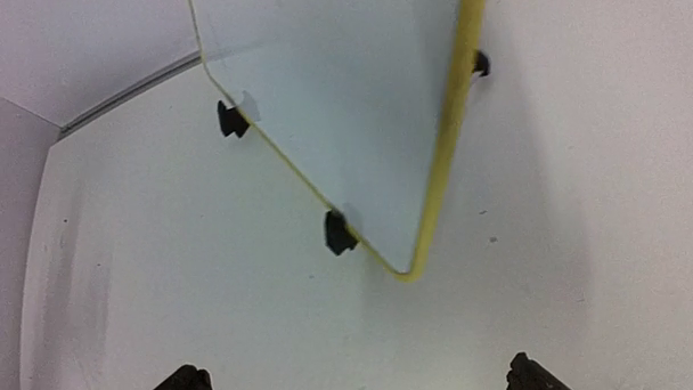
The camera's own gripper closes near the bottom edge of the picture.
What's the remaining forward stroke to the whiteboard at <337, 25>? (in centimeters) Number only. 10.0
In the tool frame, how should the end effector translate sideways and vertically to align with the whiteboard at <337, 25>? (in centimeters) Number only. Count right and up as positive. -0.9, 8.2
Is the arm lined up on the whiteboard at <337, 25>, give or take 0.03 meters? No
